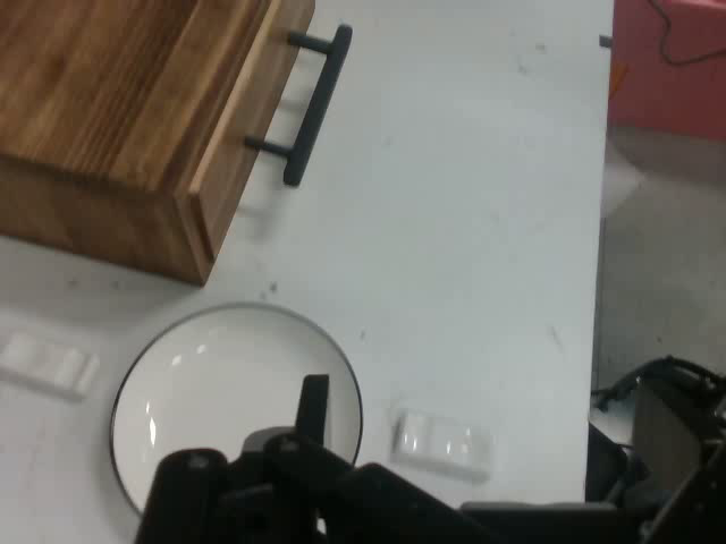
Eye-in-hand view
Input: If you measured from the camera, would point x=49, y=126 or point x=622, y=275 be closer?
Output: point x=49, y=126
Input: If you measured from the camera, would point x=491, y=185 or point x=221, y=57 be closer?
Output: point x=221, y=57
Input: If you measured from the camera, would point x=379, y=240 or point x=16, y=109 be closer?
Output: point x=16, y=109
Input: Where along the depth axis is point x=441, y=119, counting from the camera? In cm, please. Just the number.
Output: 69.3
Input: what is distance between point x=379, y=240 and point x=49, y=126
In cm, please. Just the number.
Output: 28.1
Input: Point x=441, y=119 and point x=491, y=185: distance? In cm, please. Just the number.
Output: 9.0
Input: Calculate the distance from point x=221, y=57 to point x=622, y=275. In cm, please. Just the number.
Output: 93.6
